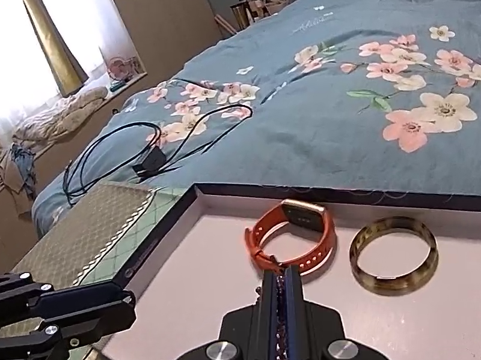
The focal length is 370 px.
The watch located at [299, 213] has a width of 7 centimetres.
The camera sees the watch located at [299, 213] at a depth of 29 centimetres.
